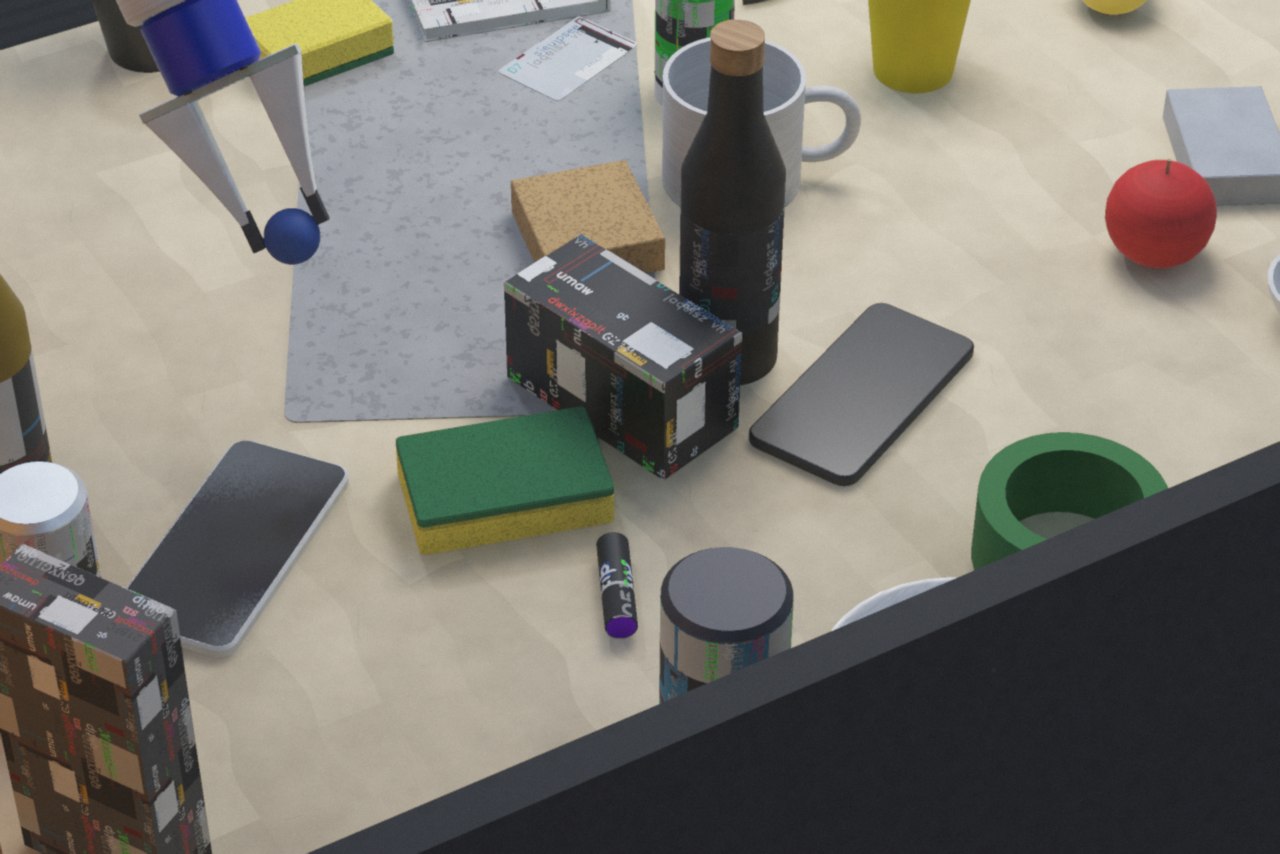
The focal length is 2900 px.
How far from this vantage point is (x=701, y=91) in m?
1.88

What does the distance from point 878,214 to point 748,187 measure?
23.7cm

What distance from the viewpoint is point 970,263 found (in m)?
1.81

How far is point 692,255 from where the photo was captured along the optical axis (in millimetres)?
1674

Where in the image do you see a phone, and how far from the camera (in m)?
(238, 542), 1.616 m

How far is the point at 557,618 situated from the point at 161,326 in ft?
1.14

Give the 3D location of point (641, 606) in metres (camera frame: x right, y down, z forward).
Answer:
(0.001, 0.098, 1.592)

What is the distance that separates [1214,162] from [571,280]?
449 mm

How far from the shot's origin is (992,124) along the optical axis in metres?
1.92

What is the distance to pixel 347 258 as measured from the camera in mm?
1814

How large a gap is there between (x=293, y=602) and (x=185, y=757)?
211mm

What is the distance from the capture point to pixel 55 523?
57.08 inches

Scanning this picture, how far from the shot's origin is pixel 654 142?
1.91 m

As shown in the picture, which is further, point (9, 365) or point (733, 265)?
point (733, 265)

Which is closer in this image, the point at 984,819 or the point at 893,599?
the point at 984,819

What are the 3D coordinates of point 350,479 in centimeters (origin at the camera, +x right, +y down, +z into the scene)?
(-16.6, 3.0, 166.7)

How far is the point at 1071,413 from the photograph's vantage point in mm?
1711

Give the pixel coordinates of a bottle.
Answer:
(735, 201)

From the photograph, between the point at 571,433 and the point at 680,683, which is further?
the point at 571,433
